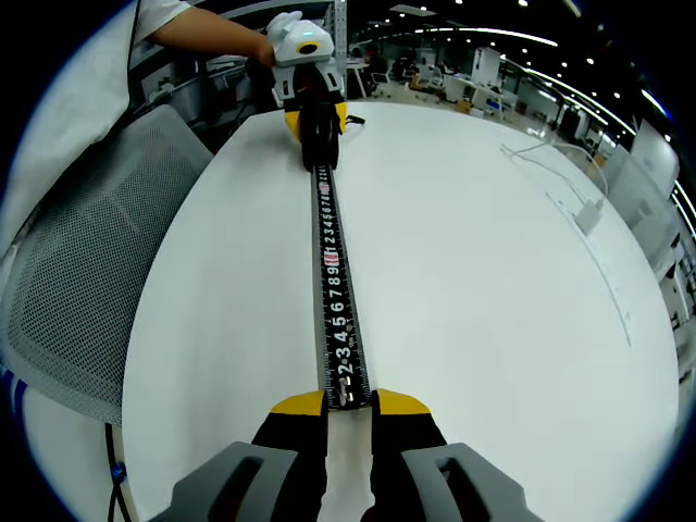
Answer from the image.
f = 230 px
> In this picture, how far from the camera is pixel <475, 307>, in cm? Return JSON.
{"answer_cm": 15.9}
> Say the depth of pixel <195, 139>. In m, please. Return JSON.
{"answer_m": 0.295}
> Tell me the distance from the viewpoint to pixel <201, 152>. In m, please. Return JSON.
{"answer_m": 0.314}
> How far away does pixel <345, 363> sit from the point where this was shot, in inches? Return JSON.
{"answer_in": 4.9}
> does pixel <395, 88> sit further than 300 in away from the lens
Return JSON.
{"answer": false}
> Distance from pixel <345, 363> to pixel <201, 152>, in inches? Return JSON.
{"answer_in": 17.0}
